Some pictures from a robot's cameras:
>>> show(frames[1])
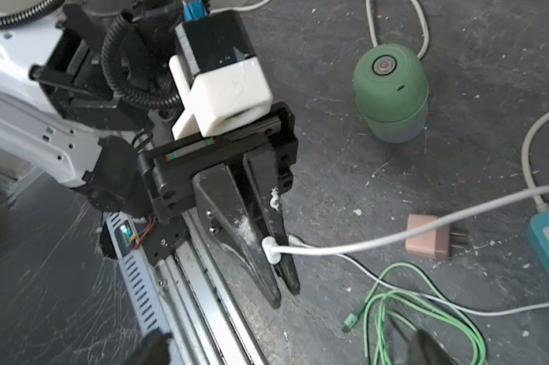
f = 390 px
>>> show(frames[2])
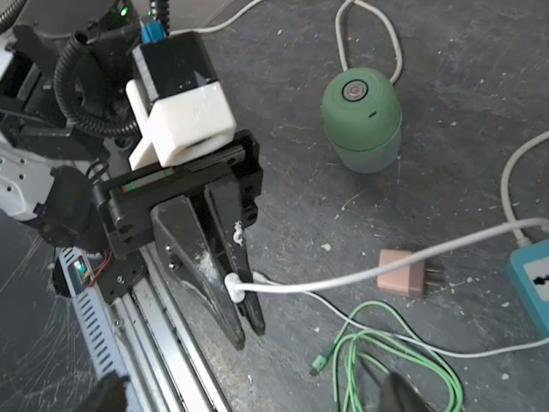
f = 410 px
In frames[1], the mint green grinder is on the right.
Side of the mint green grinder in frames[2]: right.
